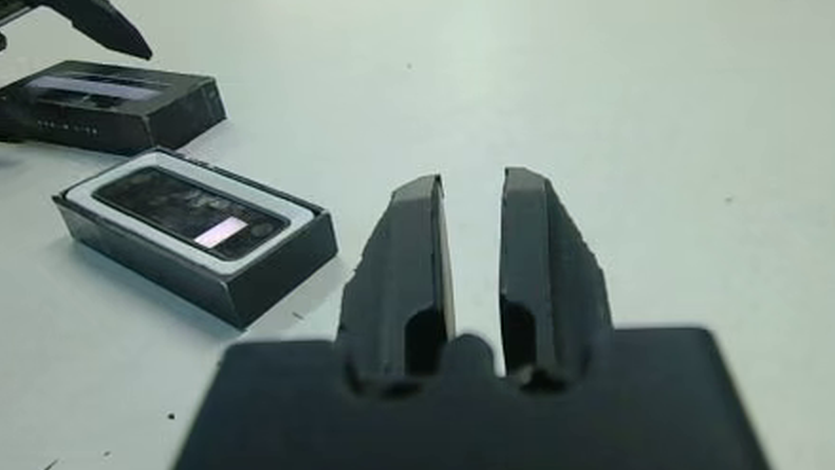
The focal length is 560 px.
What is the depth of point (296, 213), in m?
0.216
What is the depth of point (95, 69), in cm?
33.5
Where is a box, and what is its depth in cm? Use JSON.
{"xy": [238, 292], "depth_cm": 18.8}
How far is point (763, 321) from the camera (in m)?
0.194
